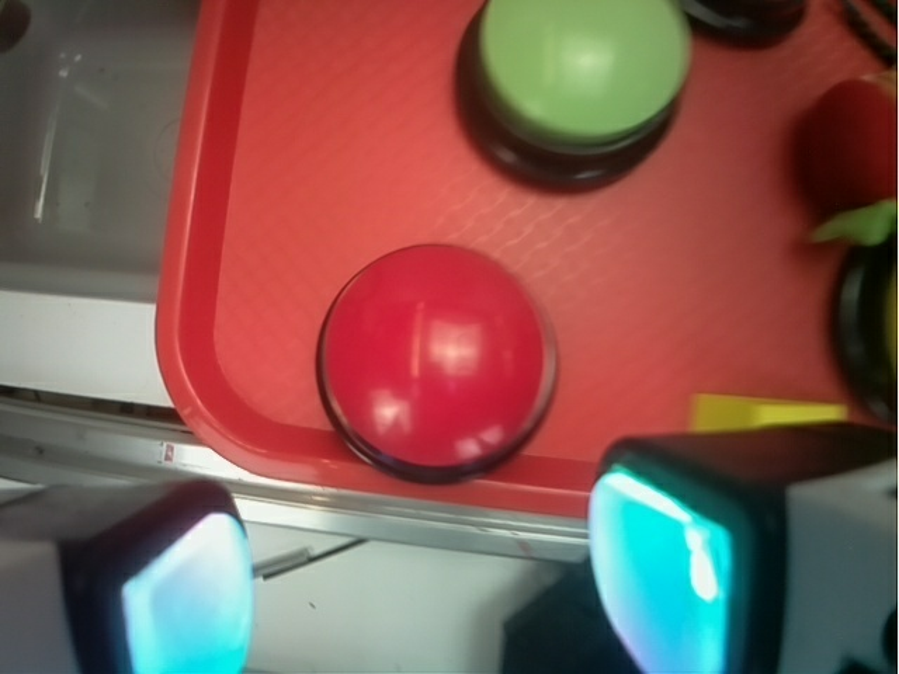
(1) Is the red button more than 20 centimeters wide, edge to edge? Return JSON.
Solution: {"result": false}
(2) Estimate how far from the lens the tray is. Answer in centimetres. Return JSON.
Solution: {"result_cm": 18}
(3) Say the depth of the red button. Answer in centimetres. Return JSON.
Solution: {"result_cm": 14}
